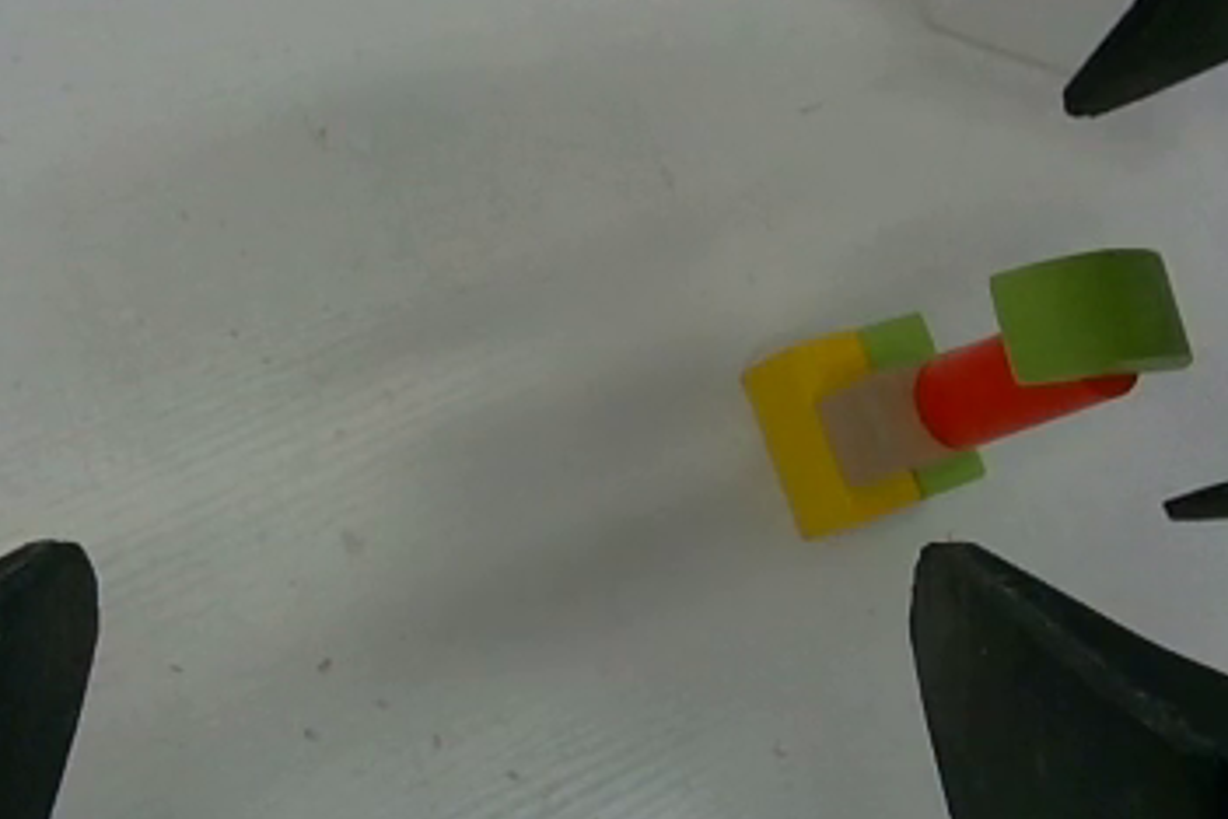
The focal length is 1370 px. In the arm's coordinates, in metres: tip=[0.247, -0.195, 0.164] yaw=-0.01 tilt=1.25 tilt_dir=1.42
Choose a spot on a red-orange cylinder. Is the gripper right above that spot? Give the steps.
Red-orange cylinder: at (974, 404)
Where the gripper would land: (211, 796)
Offset right in the image ≈ 0.160 m
Offset up in the image ≈ 0.092 m
Image right, in the arm's axes = (cos(yaw), sin(yaw)) = (cos(-0.01), sin(-0.01)) = (1.000, -0.010)
Image up, in the arm's axes = (-sin(yaw), cos(yaw)) = (0.010, 1.000)
Move = offset right × image right + offset up × image up = 0.160 × (1.000, -0.010) + 0.092 × (0.010, 1.000) = (0.161, 0.090) m
Target = tip + move = (0.247, -0.195) + (0.161, 0.090) = (0.408, -0.105) m
Length of the move = √(0.161² + 0.090²) = 0.184 m
Lined up (within 0.02 m)? 0.184 ≥ 0.02, so no
